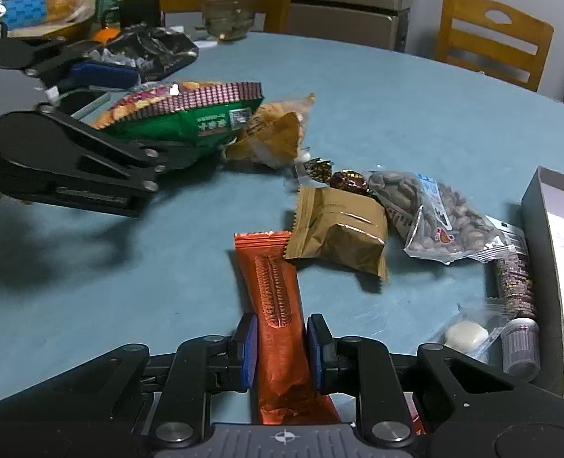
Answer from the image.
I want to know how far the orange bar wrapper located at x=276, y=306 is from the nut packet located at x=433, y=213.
12.0 centimeters

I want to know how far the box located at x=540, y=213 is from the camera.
20.1 centimeters

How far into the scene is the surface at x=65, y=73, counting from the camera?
20.3 centimeters

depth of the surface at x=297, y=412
11.8 centimeters

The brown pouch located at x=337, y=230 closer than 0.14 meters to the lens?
no

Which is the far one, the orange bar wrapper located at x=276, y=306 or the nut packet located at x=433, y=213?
the nut packet

